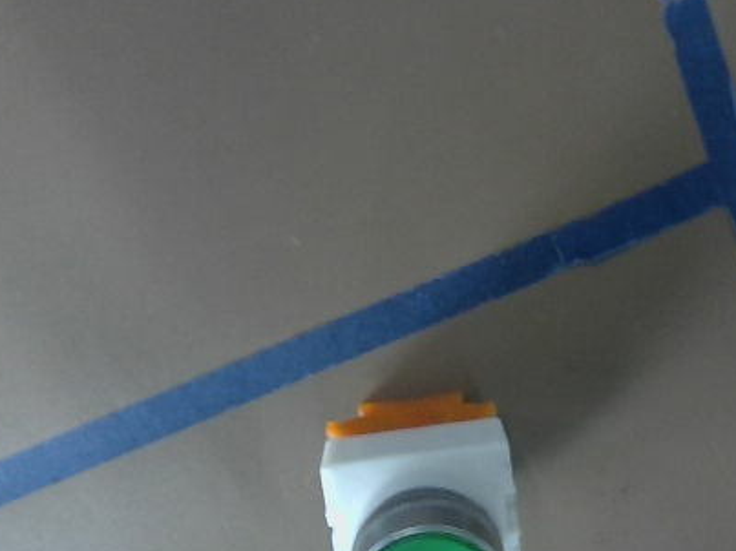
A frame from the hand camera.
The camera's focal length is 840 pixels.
How far is the button @ (424, 526) from me, looking through this camera, in centimeters? Format: JSON -> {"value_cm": 13.3}
Tell me the distance from the viewpoint to the spot at (245, 283). Answer in centimeters. Format: JSON -> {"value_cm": 18.8}
Find out if the spot at (672, 30) is farther than 30 cm from the camera
Format: JSON -> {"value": false}
